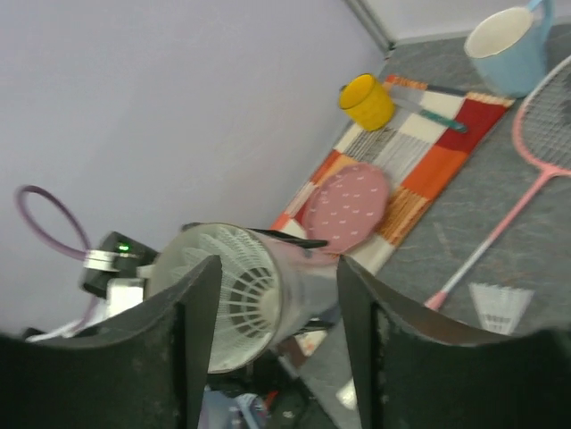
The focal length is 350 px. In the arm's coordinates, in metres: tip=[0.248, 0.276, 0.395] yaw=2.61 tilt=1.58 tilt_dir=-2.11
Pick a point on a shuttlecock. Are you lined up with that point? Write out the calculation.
Shuttlecock: at (500, 306)
Spot straight below the gripper: (534, 411)
Error right in the picture ≈ 0.020 m (as if seen from straight overhead; perspective puts the point's pixel left of the landing spot)
Error up in the picture ≈ 0.092 m
Picture right, in the arm's axes = (cos(yaw), sin(yaw)) = (cos(2.61), sin(2.61)) = (-0.862, 0.507)
Picture up, in the arm's axes = (-sin(yaw), cos(yaw)) = (-0.507, -0.862)
Move = error right × picture right + error up × picture up = 0.020 × (-0.862, 0.507) + 0.092 × (-0.507, -0.862) = (-0.064, -0.069) m
New position = tip + move = (0.248, 0.276) + (-0.064, -0.069) = (0.184, 0.207) m
Distance to move = √((-0.064)² + (-0.069)²) = 0.094 m
Lined up (within 0.02 m)? 0.094 ≥ 0.02, so no
